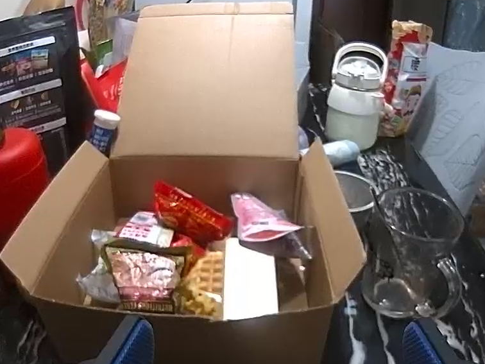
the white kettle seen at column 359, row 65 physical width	3.8 inches
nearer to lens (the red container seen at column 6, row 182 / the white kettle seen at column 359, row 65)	the red container
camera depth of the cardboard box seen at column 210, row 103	18.6 inches
